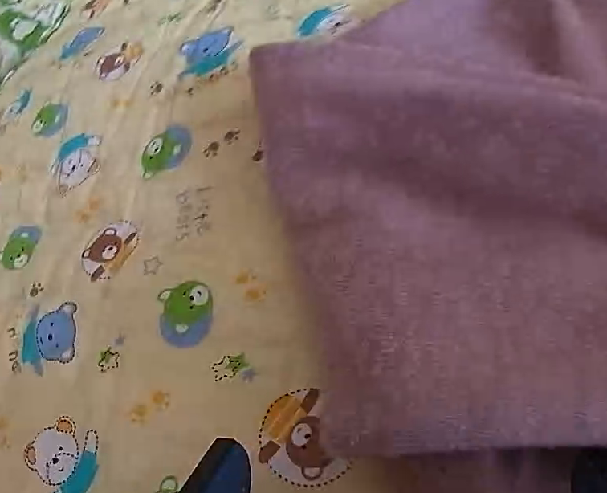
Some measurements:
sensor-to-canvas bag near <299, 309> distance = No canvas bag visible.
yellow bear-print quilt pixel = <43, 336>
